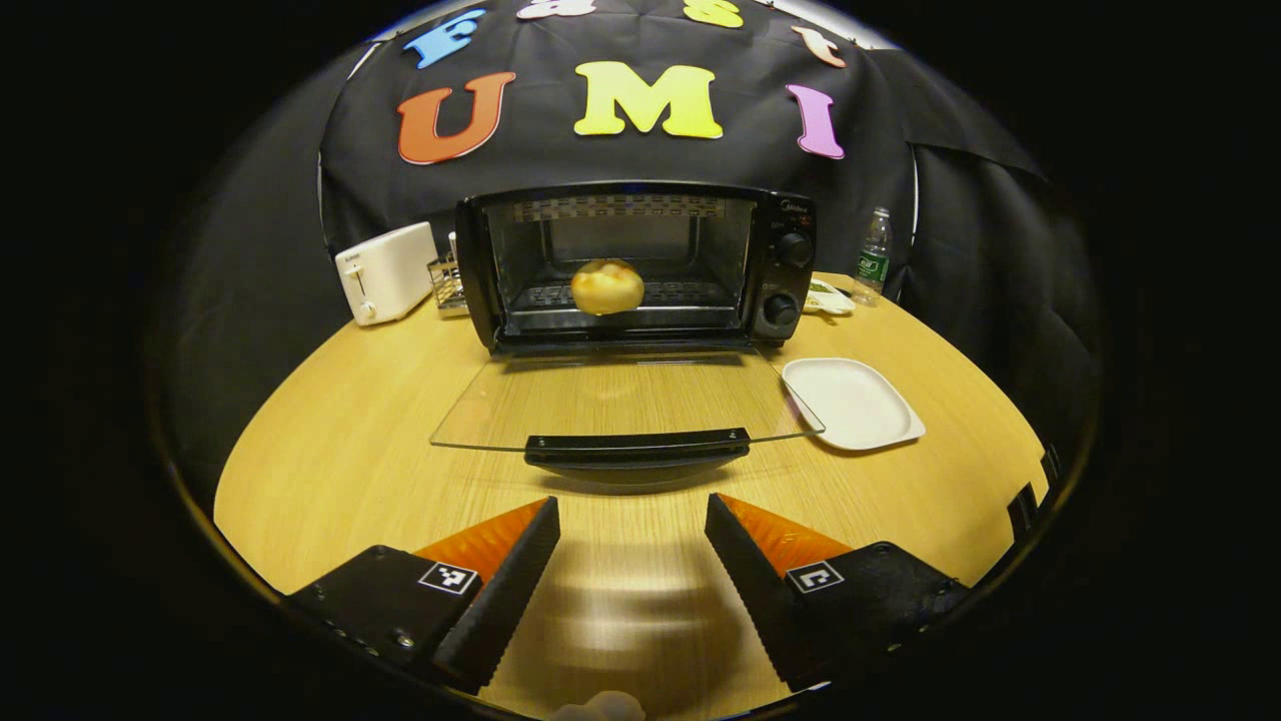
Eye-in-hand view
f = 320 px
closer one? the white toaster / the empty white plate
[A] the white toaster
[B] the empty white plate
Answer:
B
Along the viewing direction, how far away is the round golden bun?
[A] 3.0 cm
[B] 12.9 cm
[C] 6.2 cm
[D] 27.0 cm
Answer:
D
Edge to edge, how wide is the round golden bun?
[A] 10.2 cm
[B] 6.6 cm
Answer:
B
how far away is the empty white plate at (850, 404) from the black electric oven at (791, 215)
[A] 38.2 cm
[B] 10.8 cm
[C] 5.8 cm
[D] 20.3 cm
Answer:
D
